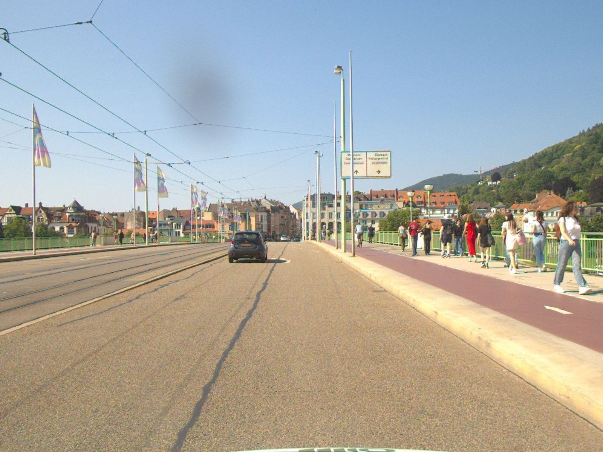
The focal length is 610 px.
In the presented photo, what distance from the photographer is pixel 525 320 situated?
850 centimetres

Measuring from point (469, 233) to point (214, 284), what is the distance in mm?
10743

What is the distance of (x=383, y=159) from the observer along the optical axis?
36291 millimetres

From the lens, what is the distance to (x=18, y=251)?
44729mm

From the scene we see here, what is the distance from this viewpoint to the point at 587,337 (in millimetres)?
7100

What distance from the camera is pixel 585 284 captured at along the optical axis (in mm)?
11502

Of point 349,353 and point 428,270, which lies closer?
point 349,353

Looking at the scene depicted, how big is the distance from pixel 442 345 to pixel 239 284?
8.96 meters

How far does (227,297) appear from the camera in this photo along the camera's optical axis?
13.3 meters

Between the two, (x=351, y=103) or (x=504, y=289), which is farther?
(x=351, y=103)

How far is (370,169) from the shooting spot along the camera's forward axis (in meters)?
36.3

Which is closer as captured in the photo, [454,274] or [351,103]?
[454,274]

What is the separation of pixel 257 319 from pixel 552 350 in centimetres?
492

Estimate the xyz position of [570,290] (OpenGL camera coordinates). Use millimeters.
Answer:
(5139, -1184, -11514)

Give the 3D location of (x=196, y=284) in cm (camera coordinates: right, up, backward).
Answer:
(-276, -148, -1610)

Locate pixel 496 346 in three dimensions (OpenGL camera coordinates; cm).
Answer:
(234, -137, -725)

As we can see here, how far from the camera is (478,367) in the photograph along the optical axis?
6590 mm

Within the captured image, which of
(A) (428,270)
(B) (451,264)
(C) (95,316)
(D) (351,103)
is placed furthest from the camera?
(D) (351,103)

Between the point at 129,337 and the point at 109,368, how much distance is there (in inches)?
70.4

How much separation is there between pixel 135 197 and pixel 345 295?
193ft

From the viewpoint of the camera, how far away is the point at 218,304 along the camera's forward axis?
1205cm

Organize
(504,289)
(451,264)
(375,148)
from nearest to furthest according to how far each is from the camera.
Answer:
(504,289) → (451,264) → (375,148)

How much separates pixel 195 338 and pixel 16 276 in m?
13.5
